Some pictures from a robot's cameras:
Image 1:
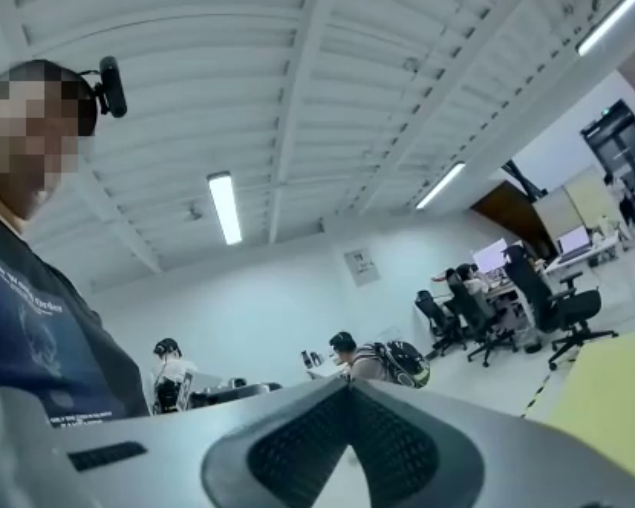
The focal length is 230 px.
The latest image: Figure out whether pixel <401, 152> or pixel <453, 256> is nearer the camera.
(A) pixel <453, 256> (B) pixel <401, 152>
B
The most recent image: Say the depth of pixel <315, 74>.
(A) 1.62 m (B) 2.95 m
A
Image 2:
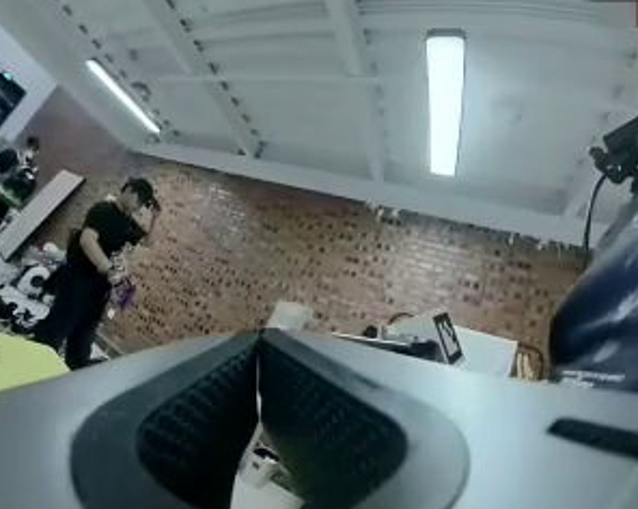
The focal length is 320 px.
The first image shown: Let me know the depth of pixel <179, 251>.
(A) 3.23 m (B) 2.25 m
A
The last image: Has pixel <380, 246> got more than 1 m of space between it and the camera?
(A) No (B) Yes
B
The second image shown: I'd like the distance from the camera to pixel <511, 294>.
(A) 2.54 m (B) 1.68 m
A
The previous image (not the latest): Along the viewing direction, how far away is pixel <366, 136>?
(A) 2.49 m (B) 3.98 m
A
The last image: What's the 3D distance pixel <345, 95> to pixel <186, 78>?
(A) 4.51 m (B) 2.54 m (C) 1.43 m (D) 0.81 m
C
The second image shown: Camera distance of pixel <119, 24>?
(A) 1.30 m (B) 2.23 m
B
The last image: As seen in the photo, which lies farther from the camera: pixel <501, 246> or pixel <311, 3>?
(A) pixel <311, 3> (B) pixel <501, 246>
B
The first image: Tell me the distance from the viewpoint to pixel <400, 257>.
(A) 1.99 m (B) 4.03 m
B
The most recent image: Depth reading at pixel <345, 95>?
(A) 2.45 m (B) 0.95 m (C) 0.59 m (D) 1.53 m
A
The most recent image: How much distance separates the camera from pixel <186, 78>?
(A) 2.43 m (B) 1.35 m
A
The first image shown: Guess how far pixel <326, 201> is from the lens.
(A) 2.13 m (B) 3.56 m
B
